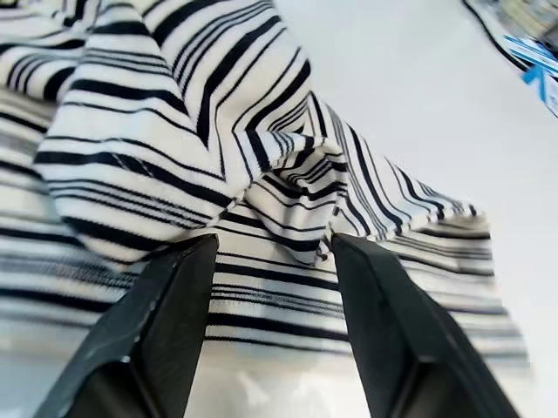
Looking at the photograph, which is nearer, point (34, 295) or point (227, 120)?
point (34, 295)

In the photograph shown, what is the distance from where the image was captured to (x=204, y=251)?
8.0 centimetres

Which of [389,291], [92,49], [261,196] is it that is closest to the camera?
[389,291]

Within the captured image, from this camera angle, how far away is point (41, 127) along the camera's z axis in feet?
0.291

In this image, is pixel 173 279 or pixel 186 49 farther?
pixel 186 49

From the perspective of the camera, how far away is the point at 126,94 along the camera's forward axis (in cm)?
8.1

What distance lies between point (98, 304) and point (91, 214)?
2.6 cm

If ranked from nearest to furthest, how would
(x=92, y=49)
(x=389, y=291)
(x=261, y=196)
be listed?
(x=389, y=291) < (x=92, y=49) < (x=261, y=196)

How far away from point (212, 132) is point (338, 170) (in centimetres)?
5.4

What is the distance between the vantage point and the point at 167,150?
0.262 feet

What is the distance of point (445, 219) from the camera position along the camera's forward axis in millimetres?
137

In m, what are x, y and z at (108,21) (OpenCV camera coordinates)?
(-0.053, -0.065, 0.083)

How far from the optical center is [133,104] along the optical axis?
3.17 inches

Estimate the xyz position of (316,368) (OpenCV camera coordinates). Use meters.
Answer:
(0.014, 0.051, 0.095)

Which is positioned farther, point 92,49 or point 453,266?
point 453,266

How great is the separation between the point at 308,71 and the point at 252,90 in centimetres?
2.9

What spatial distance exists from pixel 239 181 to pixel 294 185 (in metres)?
0.030

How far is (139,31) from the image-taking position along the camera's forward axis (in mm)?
84

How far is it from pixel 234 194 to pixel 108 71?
53 millimetres

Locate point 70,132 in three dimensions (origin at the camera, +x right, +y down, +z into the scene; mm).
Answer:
(-60, -27, 77)

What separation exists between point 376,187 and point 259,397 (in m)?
0.102

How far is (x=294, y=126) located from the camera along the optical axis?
121 millimetres

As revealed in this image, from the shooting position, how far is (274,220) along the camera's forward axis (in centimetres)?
11.5
